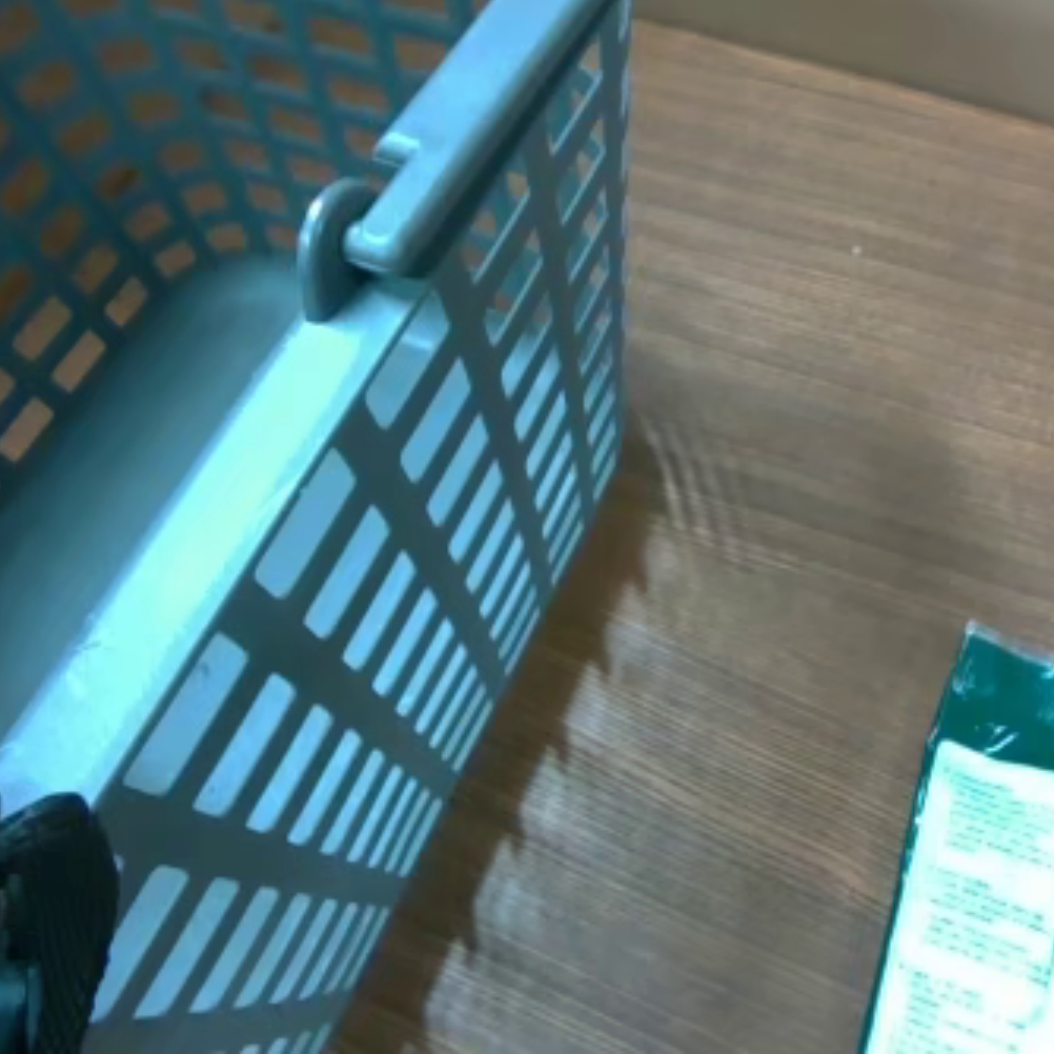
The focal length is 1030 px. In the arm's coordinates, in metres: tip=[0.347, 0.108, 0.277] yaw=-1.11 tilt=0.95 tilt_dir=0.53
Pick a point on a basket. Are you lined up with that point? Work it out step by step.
Basket: at (130, 235)
Where the gripper would land if lowered straight down: (727, 987)
Offset right in the picture ≈ -0.249 m
Offset up in the picture ≈ 0.291 m
Picture right, in the arm's axes = (cos(yaw), sin(yaw)) = (cos(-1.11), sin(-1.11)) = (0.445, -0.896)
Picture up, in the arm's axes = (-sin(yaw), cos(yaw)) = (0.896, 0.445)
Move = offset right × picture right + offset up × picture up = -0.249 × (0.445, -0.896) + 0.291 × (0.896, 0.445) = (0.150, 0.353) m
Target = tip + move = (0.347, 0.108) + (0.150, 0.353) = (0.497, 0.461) m
Distance to move = √(0.150² + 0.353²) = 0.384 m
Lined up (within 0.02 m)? 0.384 ≥ 0.02, so no
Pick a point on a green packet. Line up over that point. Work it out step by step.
Green packet: at (1036, 945)
Where the gripper would land if lowered straight down: (727, 987)
Offset right in the picture ≈ 0.102 m
Offset up in the picture ≈ 0.012 m
Picture right, in the arm's axes = (cos(yaw), sin(yaw)) = (cos(-1.11), sin(-1.11)) = (0.445, -0.896)
Picture up, in the arm's axes = (-sin(yaw), cos(yaw)) = (0.896, 0.445)
Move = offset right × picture right + offset up × picture up = 0.102 × (0.445, -0.896) + 0.012 × (0.896, 0.445) = (0.056, -0.086) m
Target = tip + move = (0.347, 0.108) + (0.056, -0.086) = (0.403, 0.022) m
Distance to move = √(0.056² + (-0.086)²) = 0.103 m
Lined up to begin with (within 0.02 m)? 0.103 ≥ 0.02, so no
